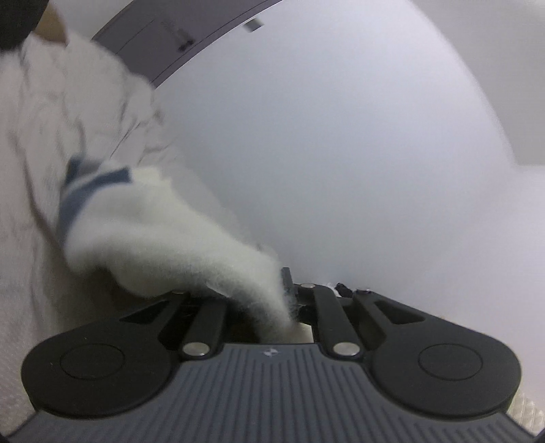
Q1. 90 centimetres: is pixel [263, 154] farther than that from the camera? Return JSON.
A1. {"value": true}

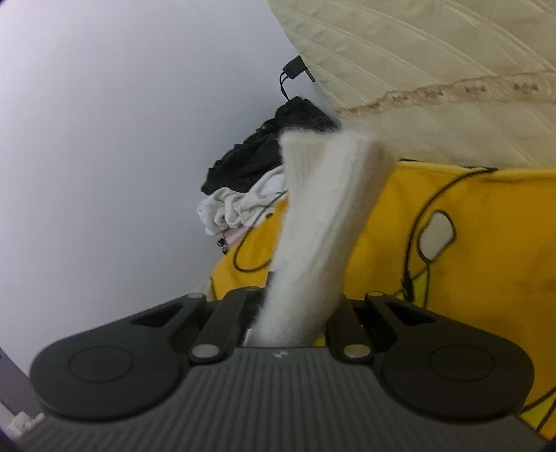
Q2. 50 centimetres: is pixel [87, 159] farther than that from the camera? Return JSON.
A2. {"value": true}

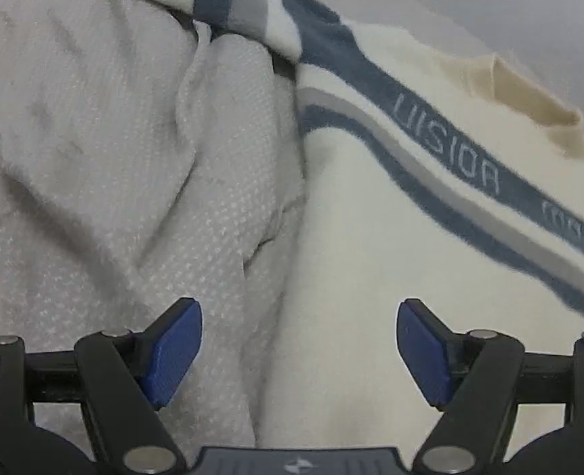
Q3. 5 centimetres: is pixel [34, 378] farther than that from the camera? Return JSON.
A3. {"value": true}

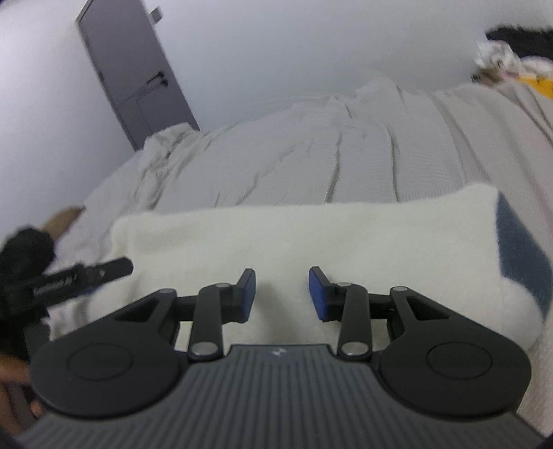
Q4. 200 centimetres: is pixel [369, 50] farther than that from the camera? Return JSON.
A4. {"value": false}

